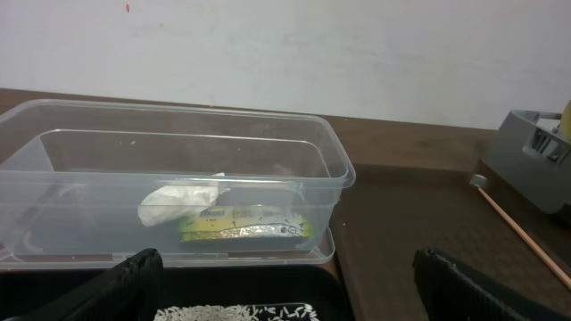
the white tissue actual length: 7 cm
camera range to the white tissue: 24 cm
